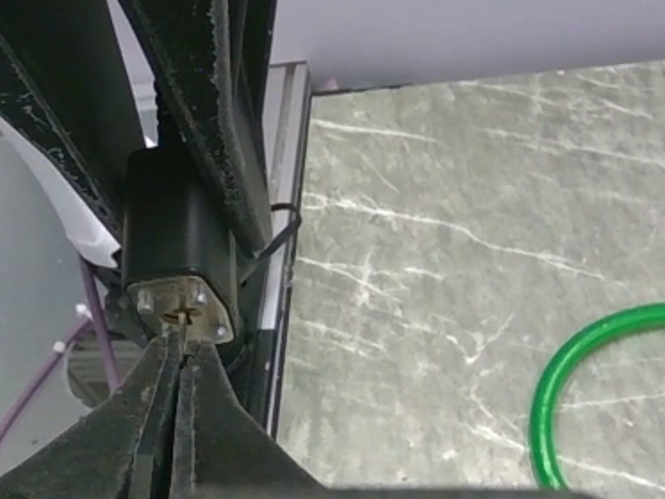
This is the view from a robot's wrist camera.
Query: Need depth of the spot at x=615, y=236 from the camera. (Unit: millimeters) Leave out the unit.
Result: 541
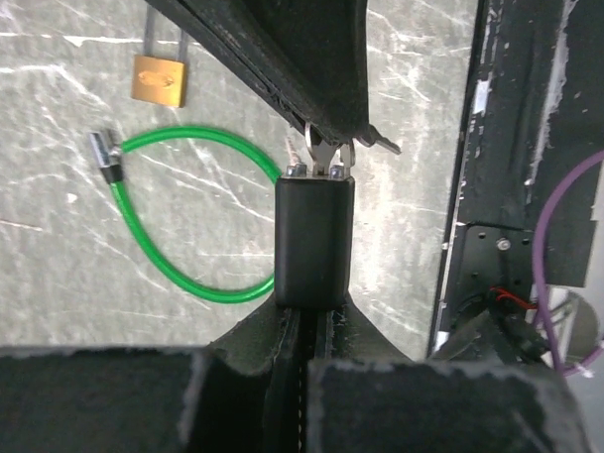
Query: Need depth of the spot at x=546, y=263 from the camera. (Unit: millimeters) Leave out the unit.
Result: 388
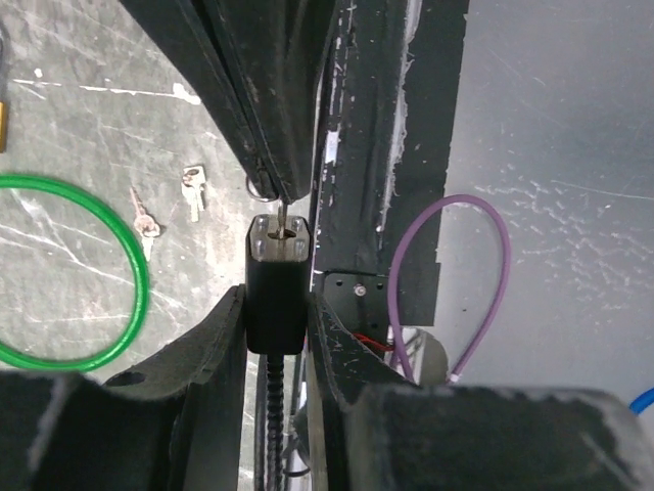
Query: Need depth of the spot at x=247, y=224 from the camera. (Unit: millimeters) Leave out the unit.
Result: 421
